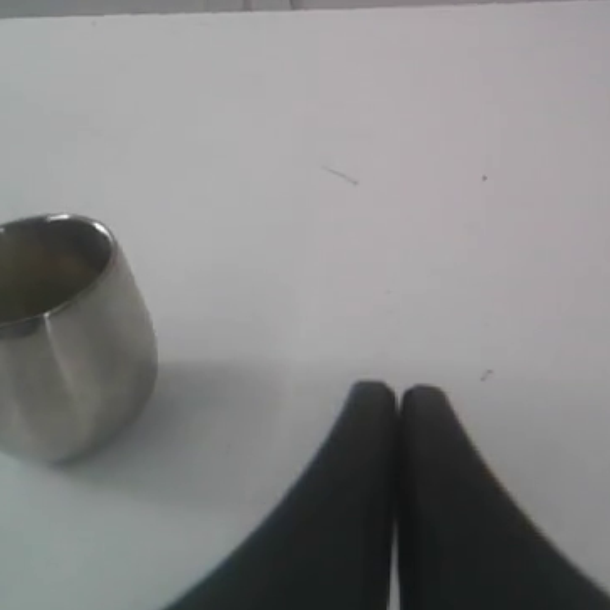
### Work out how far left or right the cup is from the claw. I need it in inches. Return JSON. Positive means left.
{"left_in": 4.8}

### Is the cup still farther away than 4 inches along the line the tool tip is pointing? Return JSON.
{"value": true}

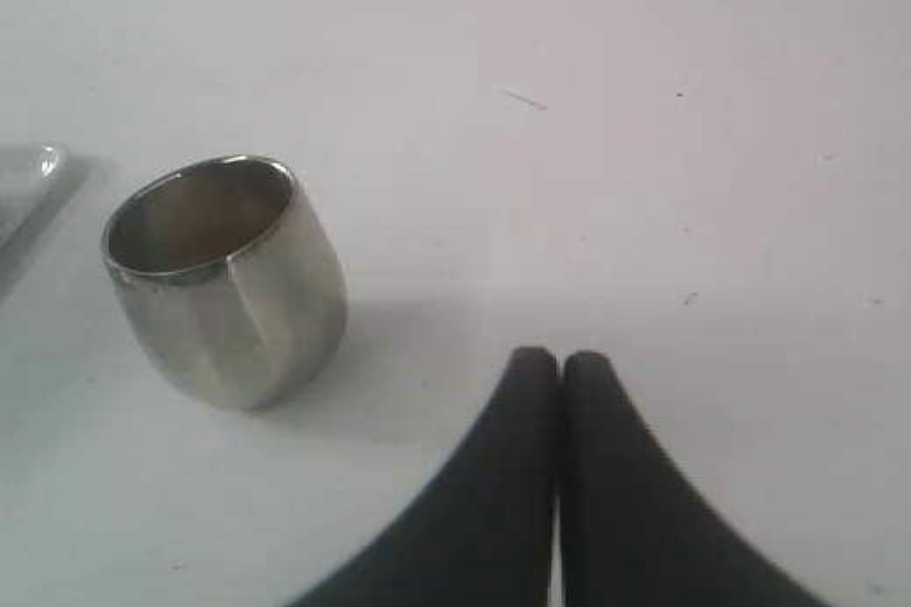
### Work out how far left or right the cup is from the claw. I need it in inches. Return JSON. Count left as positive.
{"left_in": 4.2}

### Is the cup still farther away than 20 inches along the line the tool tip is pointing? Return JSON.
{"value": false}

